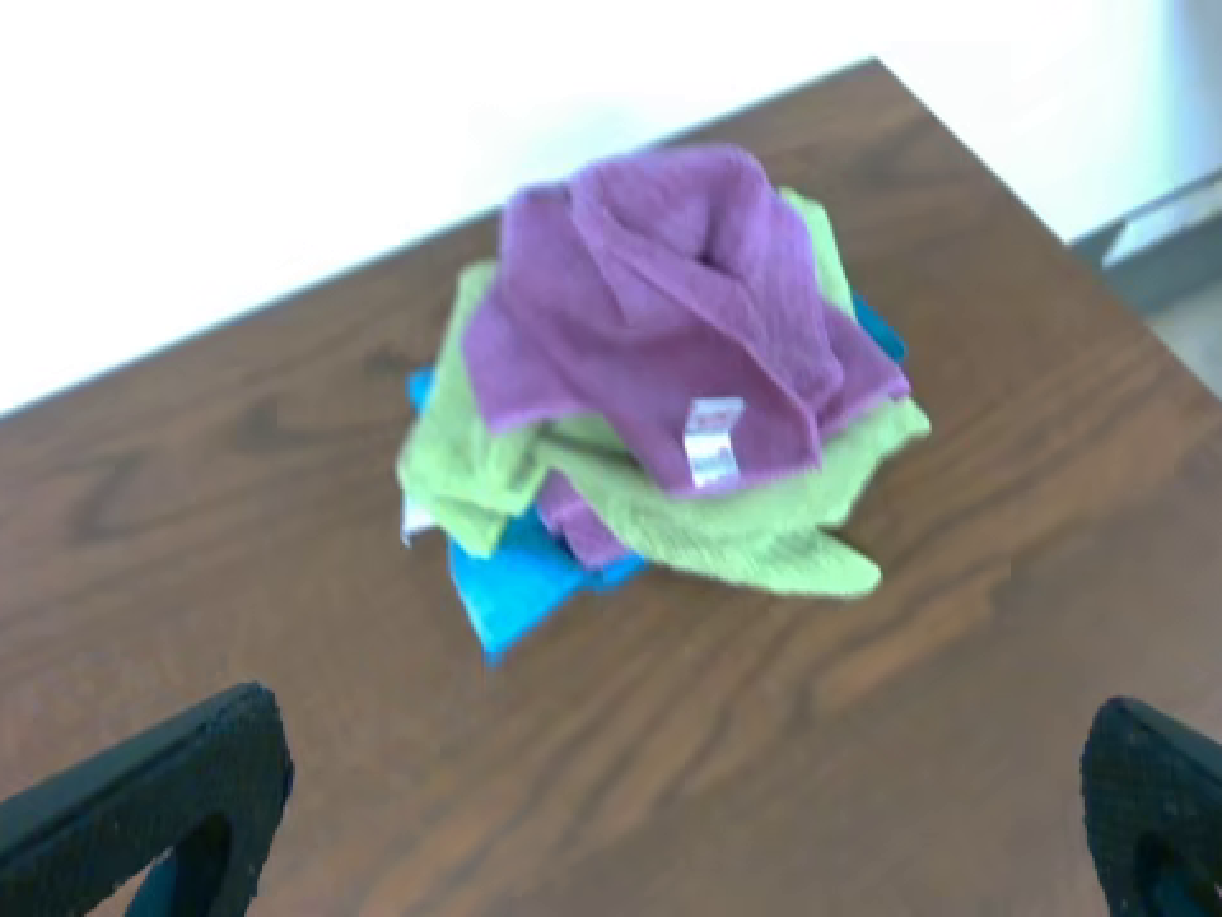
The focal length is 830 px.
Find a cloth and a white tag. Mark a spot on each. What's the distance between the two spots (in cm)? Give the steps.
Cloth: at (653, 309), depth ≈ 30.8 cm
White tag: at (716, 411), depth ≈ 32.5 cm
Gap across the image ≈ 4.4 cm
Depth gap = 32.5 - 30.8 = 1.7 cm
Straight-line distance = sqrt(gap across the image^2 + depth gap^2) = sqrt(4.4^2 + 1.7^2) = 4.7 cm
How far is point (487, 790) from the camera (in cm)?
35.5
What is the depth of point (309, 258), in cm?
48.3
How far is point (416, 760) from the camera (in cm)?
36.2
